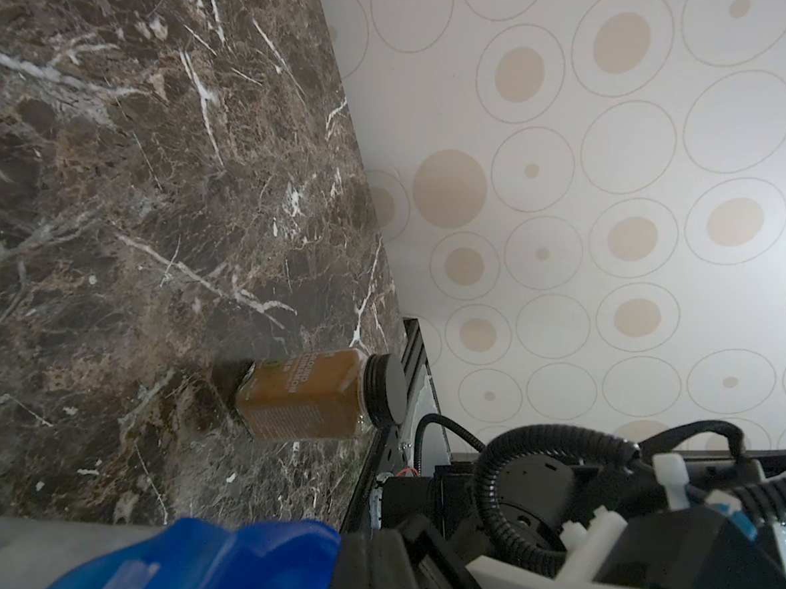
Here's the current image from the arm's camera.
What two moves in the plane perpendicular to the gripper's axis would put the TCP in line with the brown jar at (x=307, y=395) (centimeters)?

Move 3.6 centimetres to the left and 8.6 centimetres down.

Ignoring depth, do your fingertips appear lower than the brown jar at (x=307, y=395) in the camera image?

Yes.

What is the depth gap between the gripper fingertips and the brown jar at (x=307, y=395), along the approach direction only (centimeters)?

15.9 centimetres more.

